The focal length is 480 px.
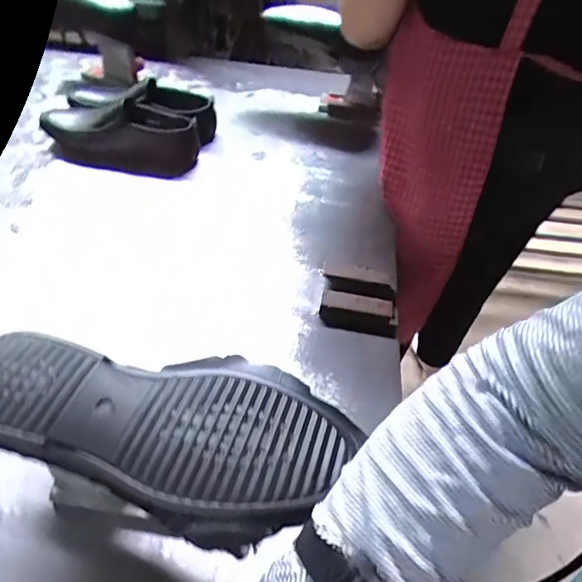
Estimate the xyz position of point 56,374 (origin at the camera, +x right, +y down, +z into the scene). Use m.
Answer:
(-0.179, 0.063, 0.364)

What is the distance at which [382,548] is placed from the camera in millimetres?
235

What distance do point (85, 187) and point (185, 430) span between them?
0.608 metres

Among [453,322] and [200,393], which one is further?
[453,322]

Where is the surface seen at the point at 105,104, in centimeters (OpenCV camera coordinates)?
(-33.0, -33.1, 84.6)

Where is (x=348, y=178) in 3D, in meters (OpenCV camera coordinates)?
(0.104, -0.204, 0.861)

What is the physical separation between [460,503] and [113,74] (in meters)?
1.070

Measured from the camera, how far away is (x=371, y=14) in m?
0.630

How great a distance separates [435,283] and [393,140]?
284mm

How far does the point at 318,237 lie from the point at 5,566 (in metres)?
0.554

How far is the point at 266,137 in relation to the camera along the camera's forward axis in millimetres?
938

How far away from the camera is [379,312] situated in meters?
0.667

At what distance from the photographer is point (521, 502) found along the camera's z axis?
24.1 centimetres

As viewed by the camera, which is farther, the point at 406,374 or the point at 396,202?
the point at 406,374

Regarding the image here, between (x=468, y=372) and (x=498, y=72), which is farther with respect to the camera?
(x=498, y=72)

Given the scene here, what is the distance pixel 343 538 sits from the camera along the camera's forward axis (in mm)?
245

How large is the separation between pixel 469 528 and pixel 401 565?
0.129ft

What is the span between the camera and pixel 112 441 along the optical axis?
0.331 meters

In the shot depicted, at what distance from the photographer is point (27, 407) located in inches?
13.58

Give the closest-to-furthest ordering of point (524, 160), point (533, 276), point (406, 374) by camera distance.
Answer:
1. point (524, 160)
2. point (406, 374)
3. point (533, 276)

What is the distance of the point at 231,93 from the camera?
1.048 meters

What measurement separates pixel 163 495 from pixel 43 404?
11.5 centimetres

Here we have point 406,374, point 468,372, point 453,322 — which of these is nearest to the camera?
point 468,372
